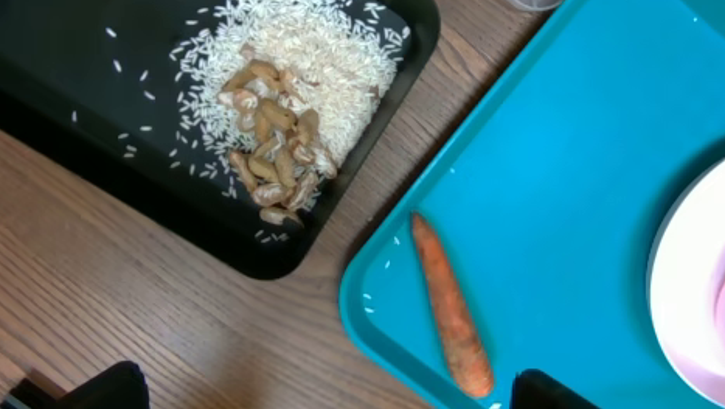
Question: Give the depth of the carrot at (449, 308) relative to the camera. Answer in millimeters. Use a full sentence.
Answer: The camera's distance to the carrot at (449, 308) comes out to 316 mm.

Question: Give the depth of the nut-shell scraps at (275, 140) relative to the camera. Answer in millimeters. Use a full sentence.
Answer: The camera's distance to the nut-shell scraps at (275, 140) comes out to 303 mm.

Question: Give the depth of the bare worktop at (65, 288) relative to the camera. Answer in millimeters. Use a full sentence.
Answer: The camera's distance to the bare worktop at (65, 288) comes out to 330 mm.

